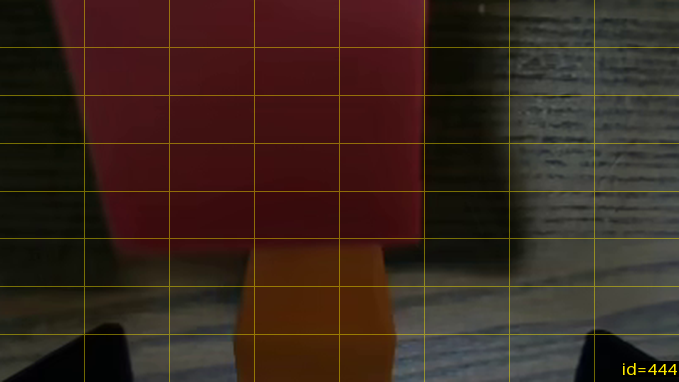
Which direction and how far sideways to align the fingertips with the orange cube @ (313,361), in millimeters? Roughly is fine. 5 to the left
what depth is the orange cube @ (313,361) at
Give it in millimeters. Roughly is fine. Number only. 84
